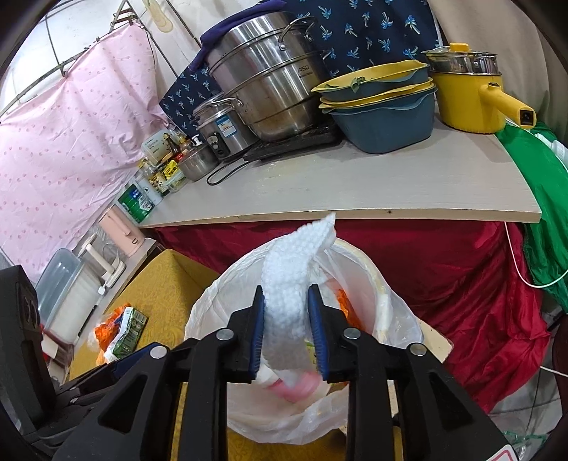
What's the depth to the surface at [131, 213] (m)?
About 0.919 m
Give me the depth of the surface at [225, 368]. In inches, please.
About 2.6 in
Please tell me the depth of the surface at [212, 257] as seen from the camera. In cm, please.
About 83.6 cm
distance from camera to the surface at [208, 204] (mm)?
About 558 mm
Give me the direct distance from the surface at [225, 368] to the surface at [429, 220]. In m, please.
About 0.263 m
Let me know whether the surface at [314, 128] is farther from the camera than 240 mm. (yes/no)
Yes
